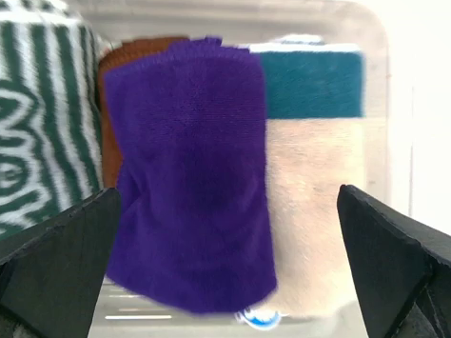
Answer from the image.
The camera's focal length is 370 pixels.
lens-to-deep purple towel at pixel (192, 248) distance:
20.2 centimetres
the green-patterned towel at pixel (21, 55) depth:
23.6 centimetres
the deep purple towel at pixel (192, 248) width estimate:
9.4 centimetres
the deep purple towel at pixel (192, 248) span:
15.0 centimetres
